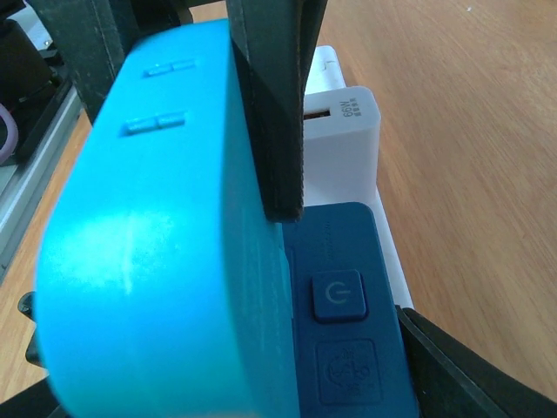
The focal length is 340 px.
Prompt: If a sideways scanning beam hits the plug after the power button at (338, 297), is it travelling toward the right or left? Format: JSON
Response: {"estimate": "left"}

Prompt: Comparing closeness to the camera, which of these claims is a mistake: the white USB adapter is nearer or the plug is nearer? Format: JSON
Response: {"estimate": "the white USB adapter is nearer"}

Prompt: If a laser dot intended for the power button at (338, 297) fell on the plug, would the dot be off to the left or right of where it should be? Format: JSON
Response: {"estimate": "left"}

Prompt: With y measured upward from the image's bottom edge, which of the power button at (338, 297) or the white USB adapter comes first when sorting by y descending? Format: JSON
Response: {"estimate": "the white USB adapter"}

